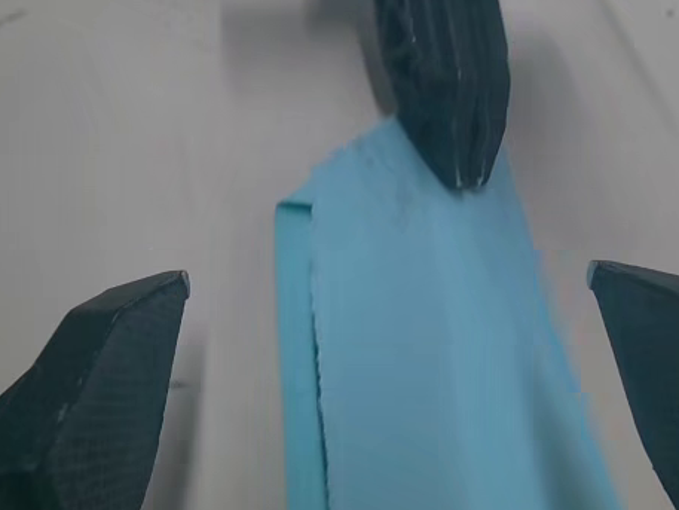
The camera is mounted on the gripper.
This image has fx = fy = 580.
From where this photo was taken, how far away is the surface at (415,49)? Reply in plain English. Roughly 14.5 centimetres.
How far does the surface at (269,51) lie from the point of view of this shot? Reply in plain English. It's about 17.9 centimetres away.
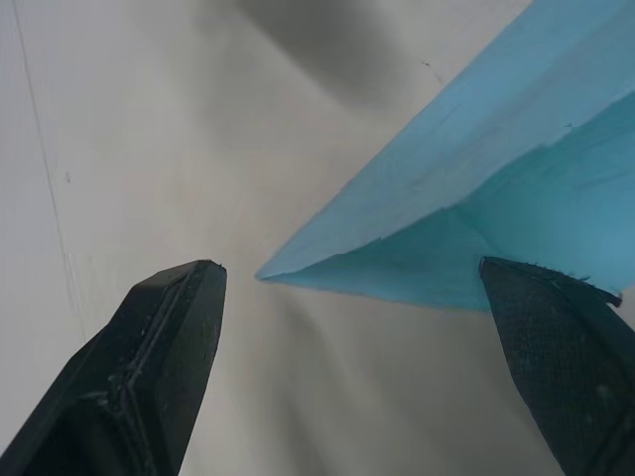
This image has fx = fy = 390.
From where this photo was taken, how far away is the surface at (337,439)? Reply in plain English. Roughly 11.5 centimetres.
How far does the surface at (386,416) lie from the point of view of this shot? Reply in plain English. It's about 10.5 centimetres away.
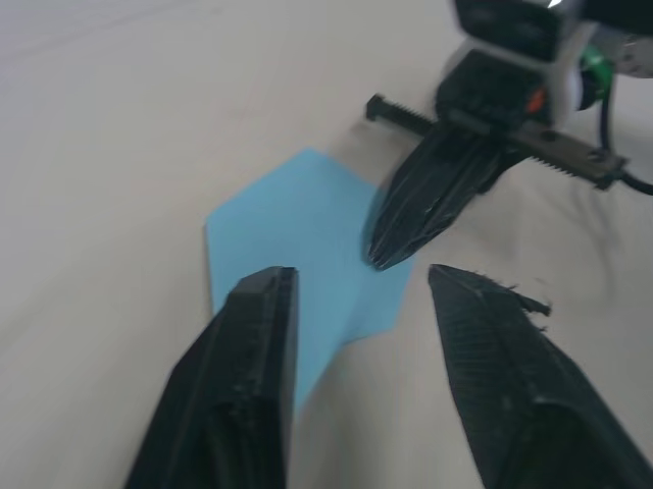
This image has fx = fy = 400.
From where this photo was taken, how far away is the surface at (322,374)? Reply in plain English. Roughly 13.7 centimetres.
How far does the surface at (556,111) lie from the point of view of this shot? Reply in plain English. It's about 17.2 centimetres away.
